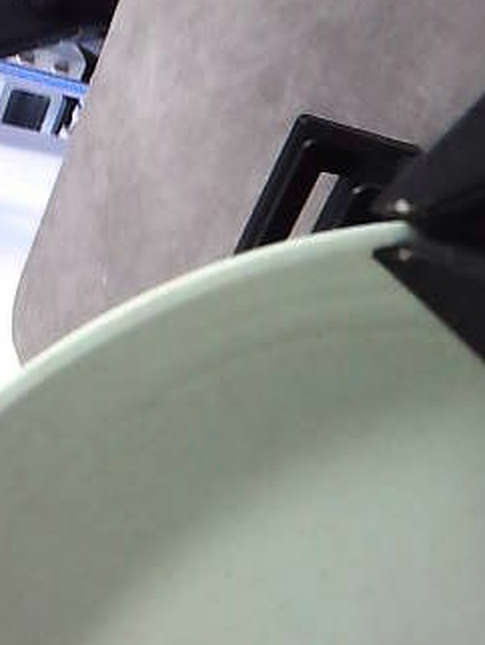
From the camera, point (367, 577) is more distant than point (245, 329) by 36 millimeters.
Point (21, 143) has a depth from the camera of 1535 millimeters.
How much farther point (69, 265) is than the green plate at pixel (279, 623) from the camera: 723 millimeters.
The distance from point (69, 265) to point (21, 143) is 714 millimeters.
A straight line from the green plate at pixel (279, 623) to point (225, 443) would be 41 millimeters long.
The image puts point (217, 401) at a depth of 152 millimeters.
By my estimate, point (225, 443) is 159 millimeters from the camera.
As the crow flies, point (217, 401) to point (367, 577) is 52 millimeters.
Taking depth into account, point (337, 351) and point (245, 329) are 20 millimeters apart.
